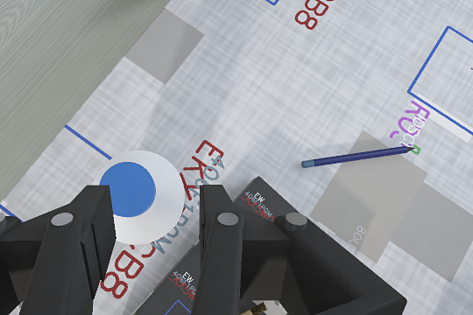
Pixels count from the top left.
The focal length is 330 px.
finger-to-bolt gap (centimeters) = 24.0
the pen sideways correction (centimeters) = 18.6 right
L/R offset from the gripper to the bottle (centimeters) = 1.7 left
